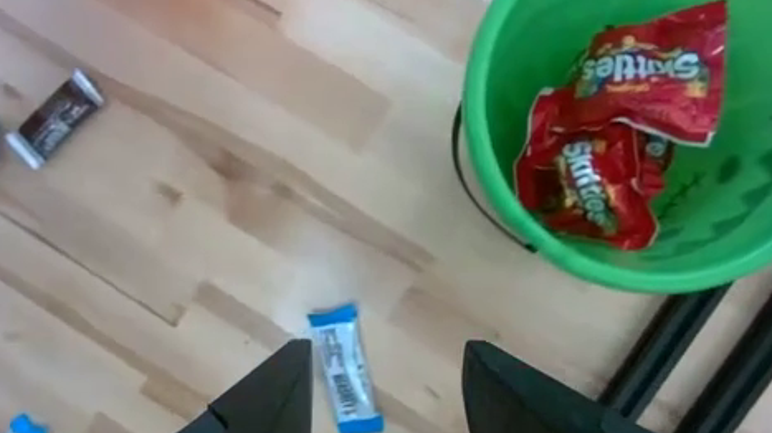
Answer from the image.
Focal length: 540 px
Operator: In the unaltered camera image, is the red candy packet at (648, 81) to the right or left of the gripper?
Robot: Right
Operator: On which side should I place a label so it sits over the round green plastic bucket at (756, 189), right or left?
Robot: Right
